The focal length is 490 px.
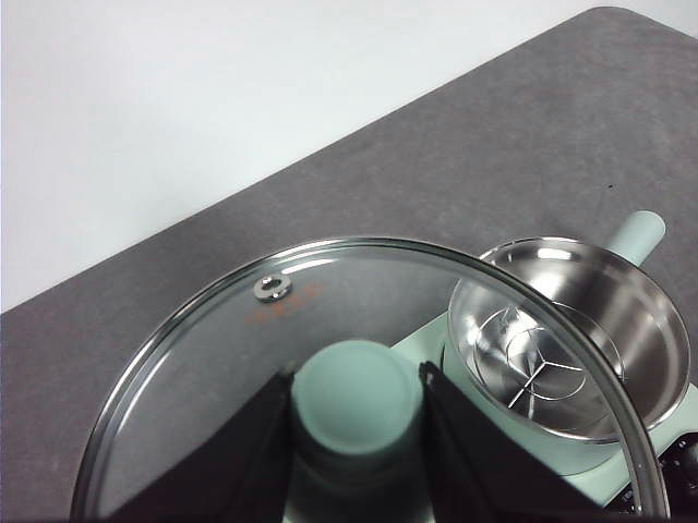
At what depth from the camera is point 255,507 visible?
87 mm

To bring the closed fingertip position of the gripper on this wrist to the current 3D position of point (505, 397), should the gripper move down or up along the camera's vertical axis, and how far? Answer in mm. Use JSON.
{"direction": "down", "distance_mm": 70}

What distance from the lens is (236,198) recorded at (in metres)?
0.633

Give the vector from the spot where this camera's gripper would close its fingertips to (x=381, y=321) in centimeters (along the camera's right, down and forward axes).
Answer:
(2.1, 2.7, 33.9)

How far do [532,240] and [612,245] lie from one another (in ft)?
0.308

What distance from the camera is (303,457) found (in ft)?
0.351

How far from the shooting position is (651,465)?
0.133 meters

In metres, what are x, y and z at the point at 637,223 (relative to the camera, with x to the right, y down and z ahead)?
(0.238, -0.032, 0.422)

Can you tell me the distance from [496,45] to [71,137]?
0.609 meters

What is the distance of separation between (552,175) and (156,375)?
1.888 feet

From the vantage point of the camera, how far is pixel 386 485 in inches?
4.25

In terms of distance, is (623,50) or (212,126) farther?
(623,50)

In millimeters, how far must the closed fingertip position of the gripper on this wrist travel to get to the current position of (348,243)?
70

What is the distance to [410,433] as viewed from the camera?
10.3cm

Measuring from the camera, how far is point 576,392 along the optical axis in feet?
1.163

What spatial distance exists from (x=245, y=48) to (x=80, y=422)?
1.331 ft

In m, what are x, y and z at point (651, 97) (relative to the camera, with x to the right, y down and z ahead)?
(0.415, -0.232, 0.701)

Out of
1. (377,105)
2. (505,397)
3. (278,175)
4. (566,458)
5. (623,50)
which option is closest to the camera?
(566,458)

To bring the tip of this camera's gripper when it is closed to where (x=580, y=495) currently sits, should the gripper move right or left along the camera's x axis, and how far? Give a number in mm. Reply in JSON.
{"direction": "right", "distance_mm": 31}

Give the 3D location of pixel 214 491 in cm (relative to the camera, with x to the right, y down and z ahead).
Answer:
(-2.1, 3.4, 7.3)

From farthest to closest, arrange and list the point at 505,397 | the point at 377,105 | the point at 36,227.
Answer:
the point at 377,105 → the point at 36,227 → the point at 505,397

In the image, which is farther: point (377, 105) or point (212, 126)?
point (377, 105)

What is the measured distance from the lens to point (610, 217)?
57.8 centimetres

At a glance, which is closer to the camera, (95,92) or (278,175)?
(95,92)

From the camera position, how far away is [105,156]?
0.506 m

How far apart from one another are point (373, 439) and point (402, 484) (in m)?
0.017

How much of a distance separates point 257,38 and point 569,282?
39.4 centimetres
